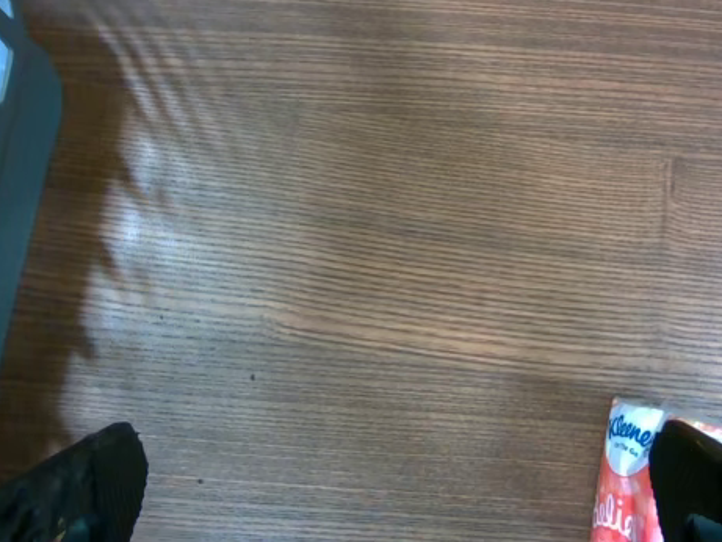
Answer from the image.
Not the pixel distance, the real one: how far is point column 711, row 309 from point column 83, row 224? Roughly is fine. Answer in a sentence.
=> The 3D distance between point column 711, row 309 and point column 83, row 224 comes to 27 centimeters.
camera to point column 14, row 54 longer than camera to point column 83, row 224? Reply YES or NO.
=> NO
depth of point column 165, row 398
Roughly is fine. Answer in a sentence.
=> In camera coordinates, point column 165, row 398 has a depth of 21 centimeters.
